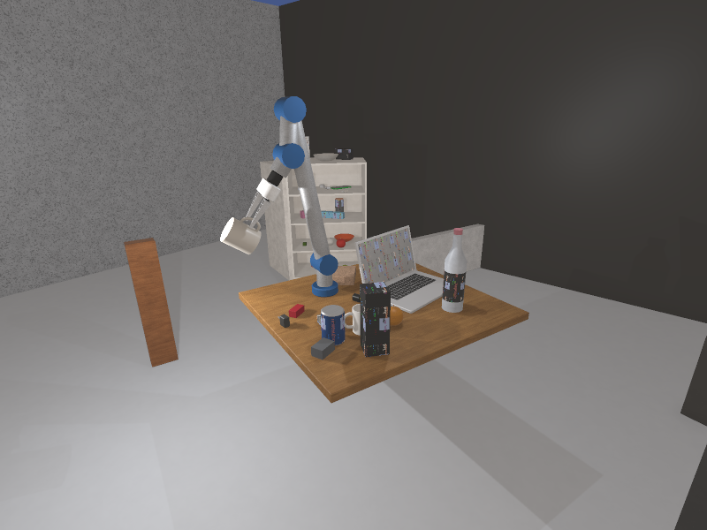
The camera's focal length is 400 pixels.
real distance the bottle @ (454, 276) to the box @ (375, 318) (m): 0.40
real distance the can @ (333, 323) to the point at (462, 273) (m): 0.50
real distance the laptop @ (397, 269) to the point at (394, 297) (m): 0.20
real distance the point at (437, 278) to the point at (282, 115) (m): 0.90
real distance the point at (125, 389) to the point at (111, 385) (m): 0.11
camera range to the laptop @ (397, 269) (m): 1.72
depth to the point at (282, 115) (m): 1.32
